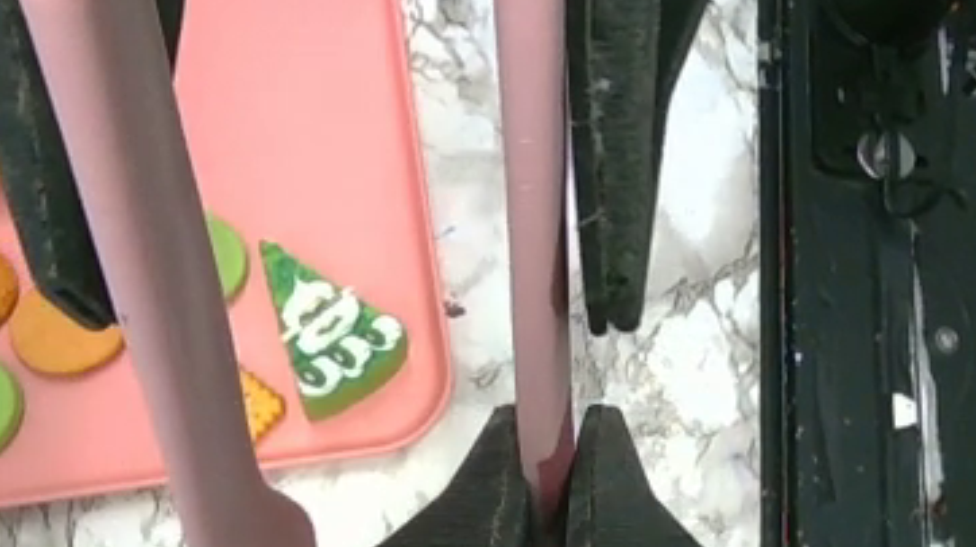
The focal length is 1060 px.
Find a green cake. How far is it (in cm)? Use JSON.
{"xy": [346, 346], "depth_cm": 40.8}
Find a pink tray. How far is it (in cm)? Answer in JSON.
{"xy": [292, 68], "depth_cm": 48.6}
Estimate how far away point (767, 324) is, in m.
0.490
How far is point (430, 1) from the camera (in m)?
0.515
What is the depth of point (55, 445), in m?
0.409
